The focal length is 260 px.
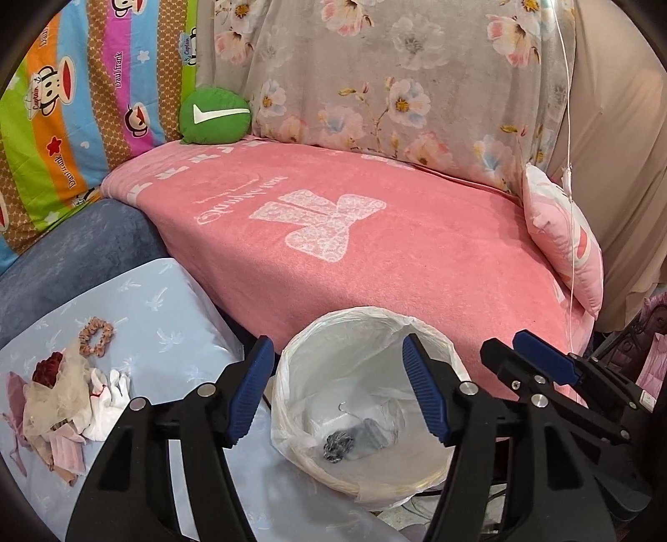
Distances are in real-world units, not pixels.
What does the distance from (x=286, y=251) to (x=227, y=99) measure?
101.4 cm

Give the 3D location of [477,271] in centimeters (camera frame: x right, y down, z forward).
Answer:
(26.0, -0.3, 43.1)

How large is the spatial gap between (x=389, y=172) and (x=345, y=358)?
59.0 centimetres

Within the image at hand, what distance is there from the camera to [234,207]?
50.3 cm

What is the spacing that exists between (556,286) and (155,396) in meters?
0.816

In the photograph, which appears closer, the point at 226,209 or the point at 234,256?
the point at 234,256

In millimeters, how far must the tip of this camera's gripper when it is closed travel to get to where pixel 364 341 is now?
266

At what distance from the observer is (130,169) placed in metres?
0.669

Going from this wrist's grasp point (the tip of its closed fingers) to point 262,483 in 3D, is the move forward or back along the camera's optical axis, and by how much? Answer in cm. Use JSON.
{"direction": "forward", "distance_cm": 5.5}

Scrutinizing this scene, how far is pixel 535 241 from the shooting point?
50.2cm

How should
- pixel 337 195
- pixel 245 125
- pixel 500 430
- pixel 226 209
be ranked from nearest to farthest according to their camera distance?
pixel 500 430, pixel 226 209, pixel 337 195, pixel 245 125

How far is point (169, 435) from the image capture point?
62mm

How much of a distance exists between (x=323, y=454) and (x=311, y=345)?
0.218m

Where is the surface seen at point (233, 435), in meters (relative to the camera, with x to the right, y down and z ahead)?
(-0.034, 0.053, 0.066)

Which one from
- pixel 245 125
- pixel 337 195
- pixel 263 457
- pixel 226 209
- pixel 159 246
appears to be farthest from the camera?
pixel 245 125

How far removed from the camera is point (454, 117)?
66.8cm

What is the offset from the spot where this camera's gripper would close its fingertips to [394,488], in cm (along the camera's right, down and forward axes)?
(5.6, 18.0, 5.3)

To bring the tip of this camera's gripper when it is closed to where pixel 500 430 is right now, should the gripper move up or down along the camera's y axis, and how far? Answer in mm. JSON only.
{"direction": "down", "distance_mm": 21}

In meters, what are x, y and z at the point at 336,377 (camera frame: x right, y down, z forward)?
(-0.005, 0.187, 0.432)

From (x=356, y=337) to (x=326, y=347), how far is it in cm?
4.8

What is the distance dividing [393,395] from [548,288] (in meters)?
0.404

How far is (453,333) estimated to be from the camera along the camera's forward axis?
1.083ft

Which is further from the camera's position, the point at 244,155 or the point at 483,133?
the point at 244,155

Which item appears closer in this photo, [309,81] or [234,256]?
[234,256]

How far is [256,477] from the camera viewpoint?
0.622ft

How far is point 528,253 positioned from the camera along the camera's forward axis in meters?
0.496

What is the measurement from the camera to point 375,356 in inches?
15.89
